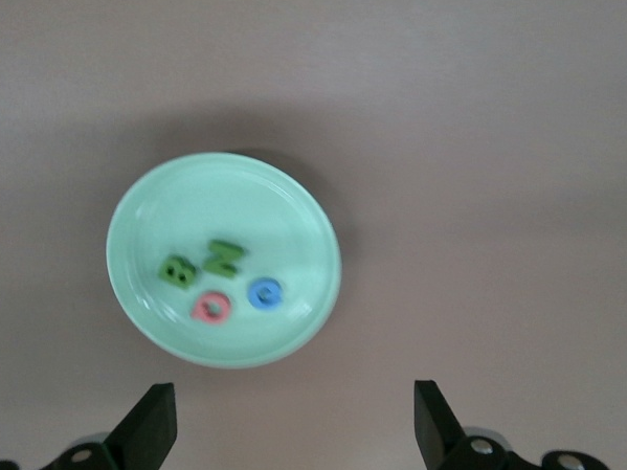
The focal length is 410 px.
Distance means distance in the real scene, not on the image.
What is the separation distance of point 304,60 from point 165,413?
27.2 centimetres

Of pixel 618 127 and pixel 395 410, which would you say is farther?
pixel 395 410

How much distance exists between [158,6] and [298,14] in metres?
0.105

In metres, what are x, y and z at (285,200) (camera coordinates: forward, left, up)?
(0.350, 0.024, 0.030)

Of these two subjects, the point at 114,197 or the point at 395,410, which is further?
the point at 395,410

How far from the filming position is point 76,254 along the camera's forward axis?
37.0cm

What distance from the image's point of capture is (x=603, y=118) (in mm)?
334

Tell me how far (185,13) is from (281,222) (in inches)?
7.01

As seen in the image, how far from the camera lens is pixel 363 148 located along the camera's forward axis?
1.120ft

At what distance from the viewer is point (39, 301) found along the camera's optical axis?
385 millimetres

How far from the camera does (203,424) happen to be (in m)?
0.434

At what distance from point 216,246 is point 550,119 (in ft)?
0.999

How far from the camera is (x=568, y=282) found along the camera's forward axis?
1.252 ft

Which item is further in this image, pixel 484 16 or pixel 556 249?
pixel 556 249

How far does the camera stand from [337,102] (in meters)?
0.329

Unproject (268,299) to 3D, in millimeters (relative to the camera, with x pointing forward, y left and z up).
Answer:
(381, 42, -61)

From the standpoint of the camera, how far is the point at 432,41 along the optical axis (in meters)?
0.315

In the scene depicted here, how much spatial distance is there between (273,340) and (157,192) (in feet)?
0.557

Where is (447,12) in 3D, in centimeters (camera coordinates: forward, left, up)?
(30.8, -10.3, 17.1)

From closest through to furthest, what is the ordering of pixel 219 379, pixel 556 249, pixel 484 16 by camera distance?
pixel 484 16 < pixel 556 249 < pixel 219 379

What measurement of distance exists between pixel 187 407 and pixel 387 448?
0.225 m

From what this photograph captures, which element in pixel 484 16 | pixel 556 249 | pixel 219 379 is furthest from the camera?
pixel 219 379

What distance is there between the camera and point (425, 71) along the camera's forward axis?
0.322m
